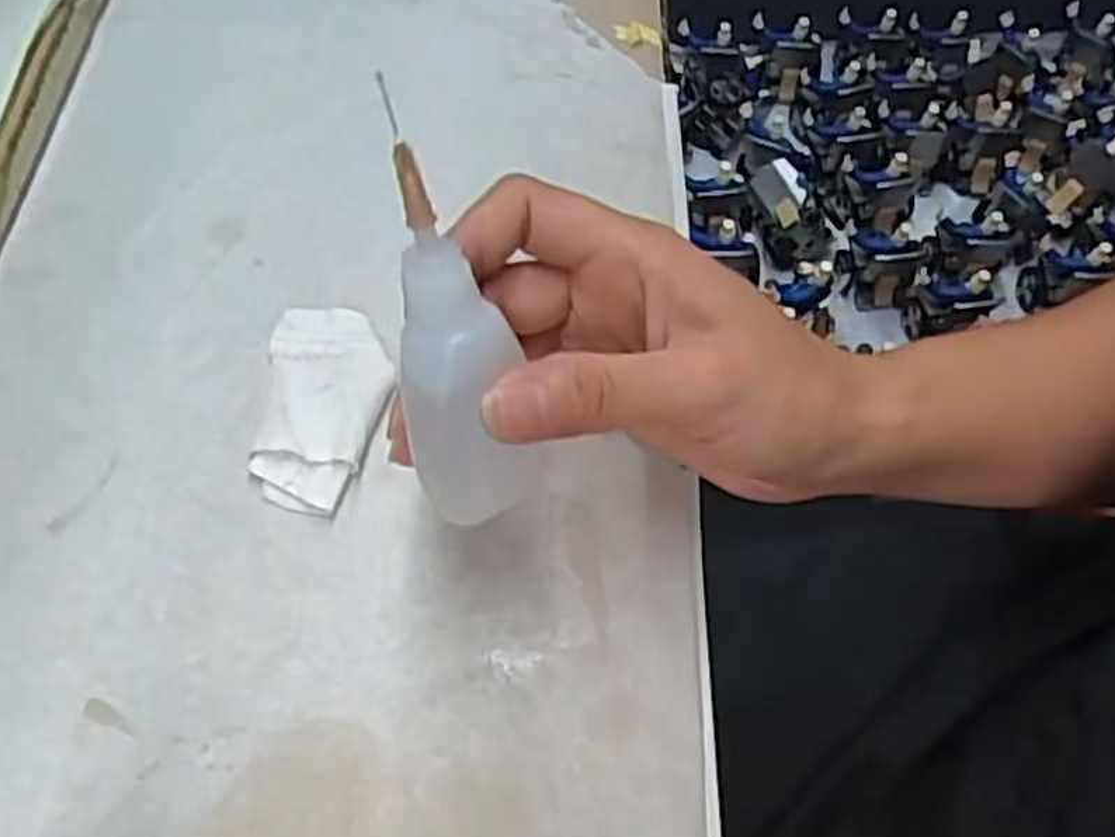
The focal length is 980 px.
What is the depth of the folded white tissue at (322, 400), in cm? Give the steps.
Edge pixels: (342, 307), (306, 514)
True size ≈ 6.3 cm
Size in the image = √((342 − 306)² + (514 − 307)²) = 210 px
Depth = focal length × true size / size in the image = 980 × 6.3 / 210 = 29.4 cm
